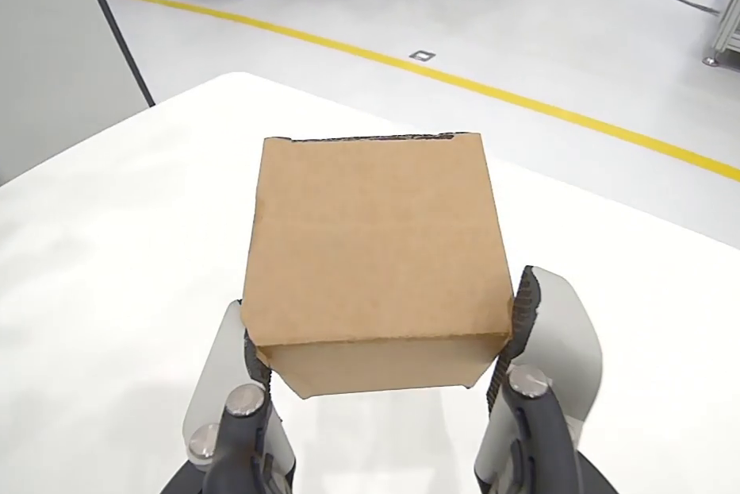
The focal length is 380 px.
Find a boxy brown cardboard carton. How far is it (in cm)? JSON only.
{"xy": [376, 244], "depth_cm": 12.5}
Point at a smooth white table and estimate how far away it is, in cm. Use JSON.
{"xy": [79, 276], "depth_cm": 35.3}
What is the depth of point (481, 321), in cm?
11.7
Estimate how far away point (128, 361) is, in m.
0.299
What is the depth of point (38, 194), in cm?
42.8
